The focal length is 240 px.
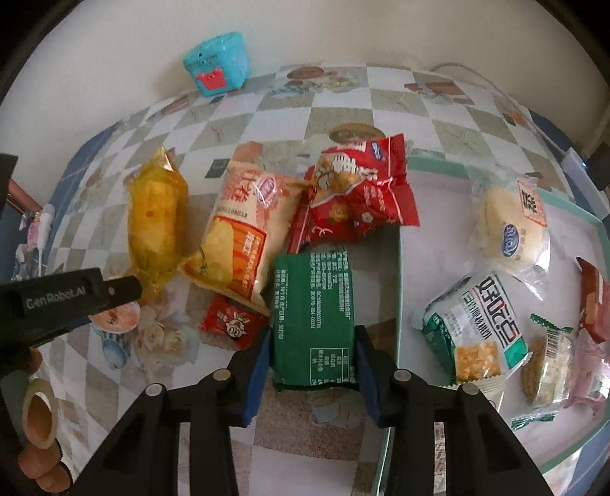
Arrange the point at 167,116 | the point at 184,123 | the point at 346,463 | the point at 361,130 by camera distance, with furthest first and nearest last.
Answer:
the point at 167,116, the point at 184,123, the point at 361,130, the point at 346,463

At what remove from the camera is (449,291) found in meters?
0.111

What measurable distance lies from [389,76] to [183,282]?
1.138ft

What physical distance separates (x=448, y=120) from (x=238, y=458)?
0.361 meters

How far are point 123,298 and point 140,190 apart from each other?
0.081 meters

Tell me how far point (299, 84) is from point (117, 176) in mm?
282

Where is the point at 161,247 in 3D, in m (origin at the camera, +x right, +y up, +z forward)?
(-0.099, 0.014, 0.134)

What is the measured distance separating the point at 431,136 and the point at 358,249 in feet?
0.488

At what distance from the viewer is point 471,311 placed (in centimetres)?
10.0

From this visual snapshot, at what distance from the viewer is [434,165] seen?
0.138m

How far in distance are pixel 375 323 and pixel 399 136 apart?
0.117 metres

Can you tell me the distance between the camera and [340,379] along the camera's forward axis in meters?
0.100

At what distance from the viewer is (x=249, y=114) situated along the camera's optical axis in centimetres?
22.2

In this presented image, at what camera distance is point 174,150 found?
22.1cm

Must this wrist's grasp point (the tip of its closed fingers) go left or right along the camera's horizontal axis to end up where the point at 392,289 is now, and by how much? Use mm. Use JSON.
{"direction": "right", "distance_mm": 51}

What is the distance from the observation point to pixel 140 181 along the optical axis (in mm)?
139

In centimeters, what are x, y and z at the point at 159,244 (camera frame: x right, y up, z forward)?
(-10.0, 1.7, 13.4)

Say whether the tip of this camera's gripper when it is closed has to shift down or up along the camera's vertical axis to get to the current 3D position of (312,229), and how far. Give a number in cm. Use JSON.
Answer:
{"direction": "up", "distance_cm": 6.0}

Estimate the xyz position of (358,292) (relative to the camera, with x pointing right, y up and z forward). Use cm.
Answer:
(3.0, -1.4, 14.1)

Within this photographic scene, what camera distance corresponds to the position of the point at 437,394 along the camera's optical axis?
6.7cm

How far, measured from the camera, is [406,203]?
106 mm

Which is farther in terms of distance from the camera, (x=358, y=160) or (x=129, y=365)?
(x=129, y=365)

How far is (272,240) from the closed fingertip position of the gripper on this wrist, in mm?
58

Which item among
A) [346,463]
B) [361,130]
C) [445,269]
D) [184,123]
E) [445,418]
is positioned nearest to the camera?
[445,418]

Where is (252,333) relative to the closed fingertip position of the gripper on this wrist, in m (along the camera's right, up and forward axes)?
(-0.034, -0.001, 0.001)

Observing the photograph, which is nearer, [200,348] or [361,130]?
[200,348]

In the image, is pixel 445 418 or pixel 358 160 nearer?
pixel 445 418
